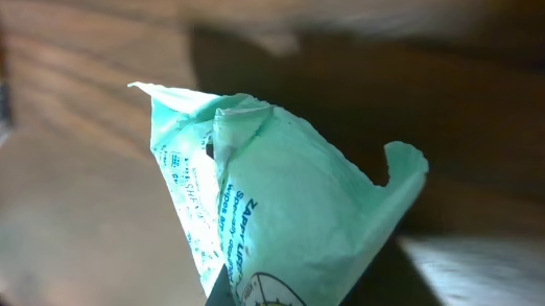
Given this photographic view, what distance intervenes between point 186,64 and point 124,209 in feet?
0.31

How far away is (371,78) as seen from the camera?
0.249ft

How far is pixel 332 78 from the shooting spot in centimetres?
8.1

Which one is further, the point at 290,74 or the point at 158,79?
the point at 158,79

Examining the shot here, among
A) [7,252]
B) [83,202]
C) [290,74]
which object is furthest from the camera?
[7,252]

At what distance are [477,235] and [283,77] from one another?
0.192 ft

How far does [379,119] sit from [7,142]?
0.24 meters

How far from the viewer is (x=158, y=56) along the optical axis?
10.8 cm

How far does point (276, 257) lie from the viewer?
0.207 ft

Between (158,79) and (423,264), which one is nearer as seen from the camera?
(423,264)

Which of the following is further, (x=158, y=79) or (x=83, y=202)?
(x=83, y=202)

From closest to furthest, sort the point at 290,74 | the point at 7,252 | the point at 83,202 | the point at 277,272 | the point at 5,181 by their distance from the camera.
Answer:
1. the point at 277,272
2. the point at 290,74
3. the point at 83,202
4. the point at 5,181
5. the point at 7,252

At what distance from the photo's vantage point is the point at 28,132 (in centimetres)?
18.9

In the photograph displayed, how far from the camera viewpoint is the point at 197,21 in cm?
9.4

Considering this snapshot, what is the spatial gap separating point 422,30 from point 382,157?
0.03 m

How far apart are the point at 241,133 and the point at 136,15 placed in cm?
6.1

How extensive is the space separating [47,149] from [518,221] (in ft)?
0.69

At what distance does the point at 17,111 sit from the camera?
0.611ft

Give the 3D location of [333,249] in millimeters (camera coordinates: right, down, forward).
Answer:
(11, 18, 62)

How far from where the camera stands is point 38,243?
27.4 cm

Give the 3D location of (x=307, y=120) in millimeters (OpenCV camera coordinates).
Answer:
(9, -8, 89)

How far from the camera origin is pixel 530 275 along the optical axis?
0.07m

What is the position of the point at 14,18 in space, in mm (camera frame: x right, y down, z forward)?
(-116, -60, 147)
